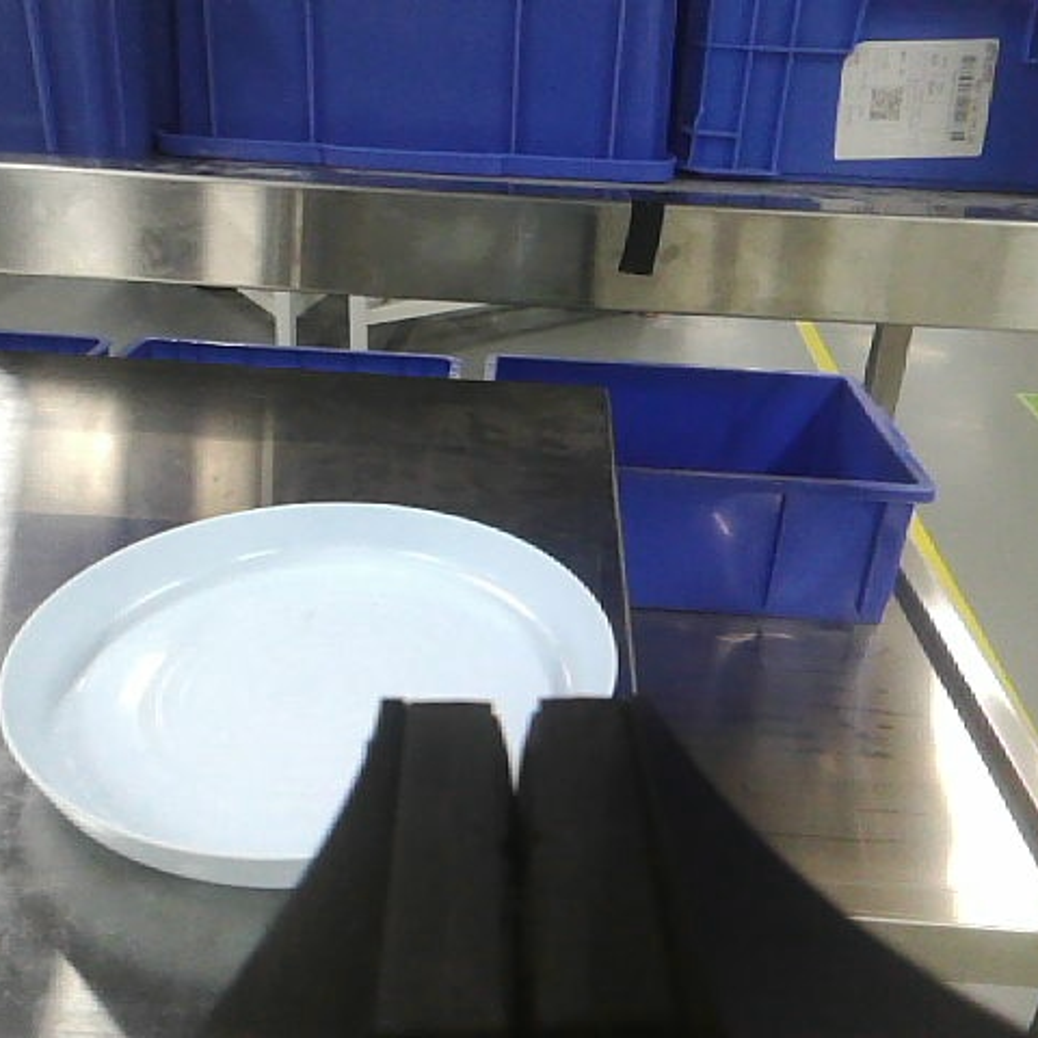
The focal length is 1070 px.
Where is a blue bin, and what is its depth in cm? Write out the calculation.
Pixel: (520, 87)
Edges: (180, 90), (669, 90)
Size in pixels = 669 - 180 = 489 px
Physical size ≈ 33.7 cm
Distance from the camera = focal length × physical size / size in pixels = 1070 × 33.7 / 489 = 73.7 cm
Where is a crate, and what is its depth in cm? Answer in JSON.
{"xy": [770, 485], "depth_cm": 107.7}
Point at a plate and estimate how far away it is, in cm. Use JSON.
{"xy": [193, 690], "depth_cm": 35.0}
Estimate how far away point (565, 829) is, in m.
0.093
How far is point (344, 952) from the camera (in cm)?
7.9
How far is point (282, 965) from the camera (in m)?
0.077
